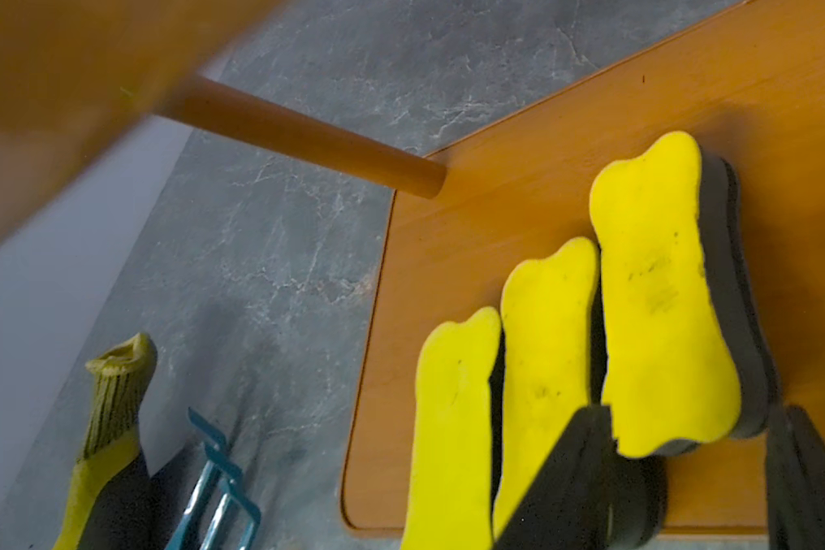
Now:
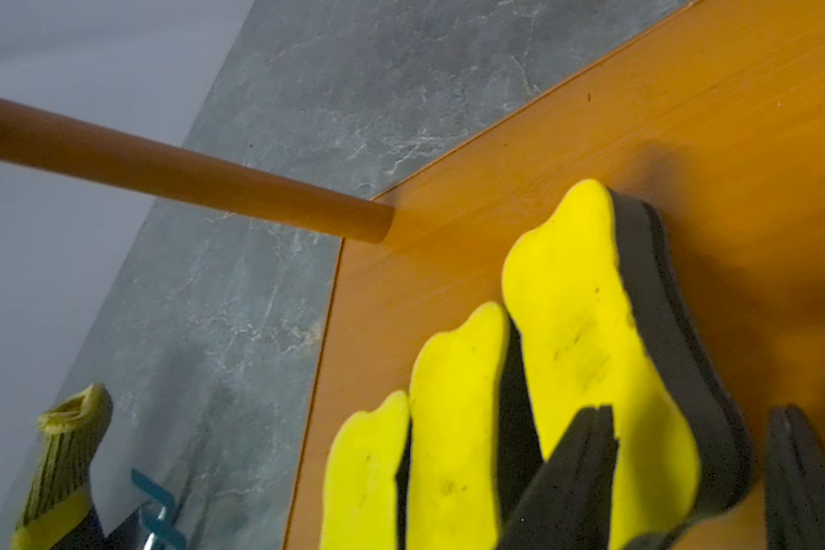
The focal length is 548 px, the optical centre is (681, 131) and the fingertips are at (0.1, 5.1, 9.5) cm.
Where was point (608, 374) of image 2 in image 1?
[674, 307]
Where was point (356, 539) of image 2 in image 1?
[450, 429]
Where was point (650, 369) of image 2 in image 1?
[711, 314]
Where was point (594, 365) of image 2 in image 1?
[663, 296]
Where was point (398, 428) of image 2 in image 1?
[489, 338]
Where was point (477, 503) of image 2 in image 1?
[570, 406]
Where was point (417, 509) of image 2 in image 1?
[512, 408]
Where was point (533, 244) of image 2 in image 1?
[622, 173]
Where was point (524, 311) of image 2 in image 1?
[606, 231]
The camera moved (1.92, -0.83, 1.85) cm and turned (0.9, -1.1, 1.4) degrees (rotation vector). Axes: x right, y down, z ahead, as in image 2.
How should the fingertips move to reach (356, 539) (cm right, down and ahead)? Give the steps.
Same point in image 1: (450, 429)
Lens distortion: small
Without the rotation = (450, 429) rotated by (-0.9, 1.1, -1.4) degrees = (468, 443)
Disparity in x = 468 - 356 = 112 px
Pixels from centre = 468 - 681 = -213 px
Depth = (focal length · move right - pixels from centre · move ahead) / disparity = (548 · 1.92 - (-213) · 1.85) / 112 = (1052.16 - (-394.05)) / 112 = 1446.21 / 112 = 12.9 cm
Right of the camera ≈ -7.7 cm
Down from the camera ≈ 9.0 cm
From the fingertips = (right, down, depth) - fingertips = (-7.7, 9.0, 12.9) - (0.1, 5.1, 9.5) = (-7.8, 3.9, 3.4) cm
Would the fingertips close on that exact spot? no
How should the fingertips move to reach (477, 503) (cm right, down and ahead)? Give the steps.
Same point in image 1: (570, 406)
Lens distortion: small
Without the rotation = (570, 406) rotated by (-0.9, 1.1, -1.4) degrees = (587, 418)
Disparity in x = 587 - 477 = 110 px
Pixels from centre = 587 - 681 = -94 px
Depth = (focal length · move right - pixels from centre · move ahead) / disparity = (548 · 1.92 - (-94) · 1.85) / 110 = (1052.16 - (-173.9)) / 110 = 1226.06 / 110 = 11.1 cm
Right of the camera ≈ -4.2 cm
Down from the camera ≈ 7.0 cm
From the fingertips = (right, down, depth) - fingertips = (-4.2, 7.0, 11.1) - (0.1, 5.1, 9.5) = (-4.3, 1.9, 1.6) cm
Would the fingertips close on that exact spot? no
